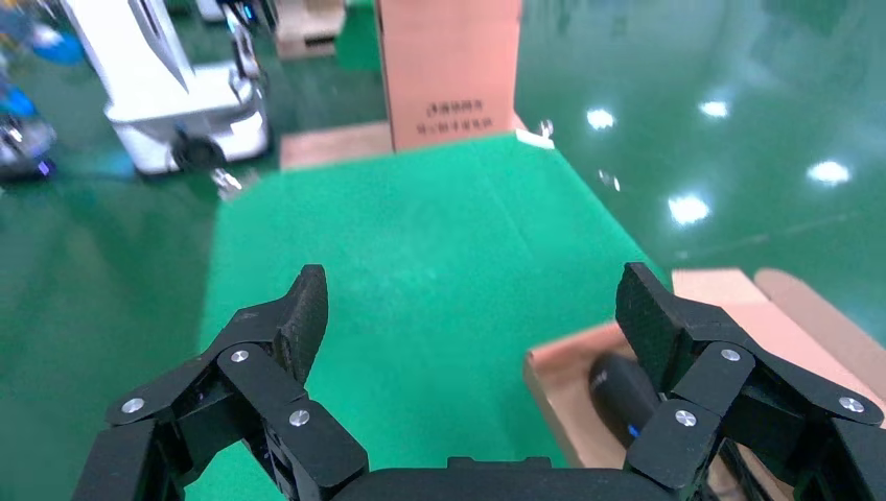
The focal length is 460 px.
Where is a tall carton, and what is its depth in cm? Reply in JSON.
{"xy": [449, 63], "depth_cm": 127.9}
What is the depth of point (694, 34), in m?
2.552
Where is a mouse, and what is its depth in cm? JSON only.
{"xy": [618, 391], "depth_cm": 43.4}
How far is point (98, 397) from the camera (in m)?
1.261
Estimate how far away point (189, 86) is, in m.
1.849
